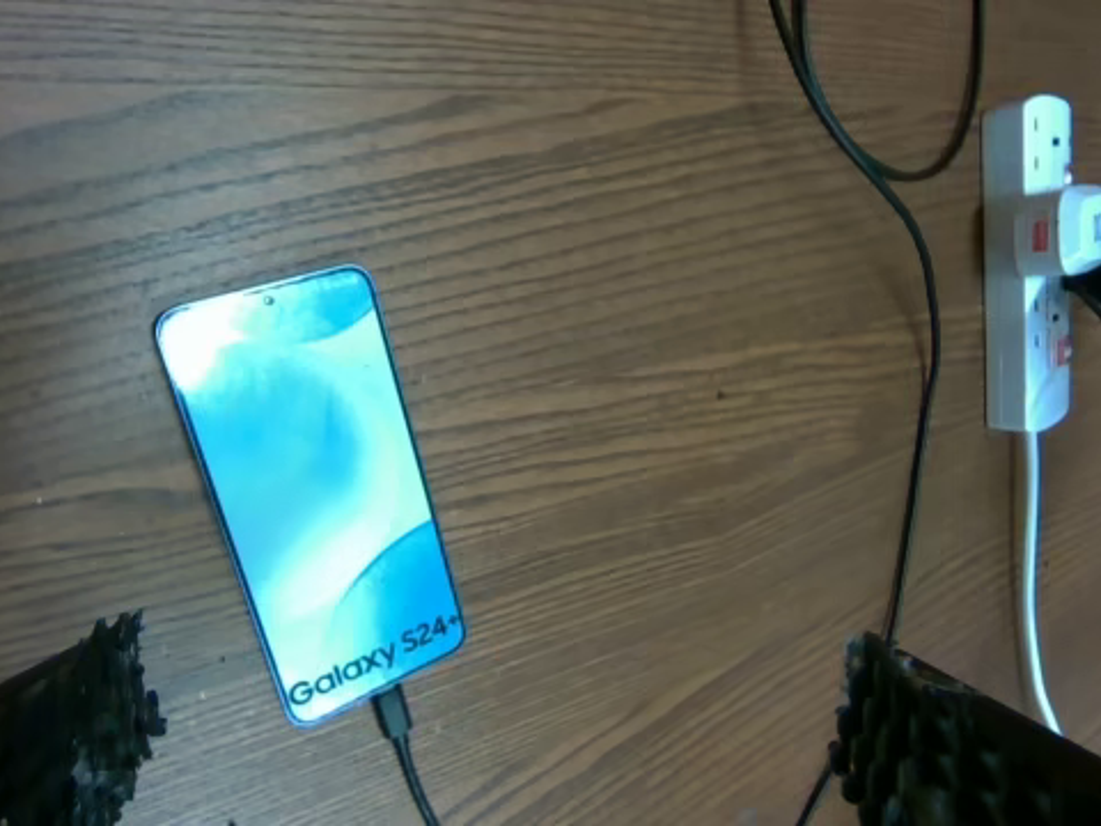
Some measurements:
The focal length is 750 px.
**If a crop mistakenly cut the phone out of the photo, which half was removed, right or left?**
left

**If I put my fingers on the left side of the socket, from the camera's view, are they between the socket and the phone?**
yes

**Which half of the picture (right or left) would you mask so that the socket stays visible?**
left

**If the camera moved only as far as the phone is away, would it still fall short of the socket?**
yes

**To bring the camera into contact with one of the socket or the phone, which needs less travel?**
the phone

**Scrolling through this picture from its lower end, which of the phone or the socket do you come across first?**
the phone

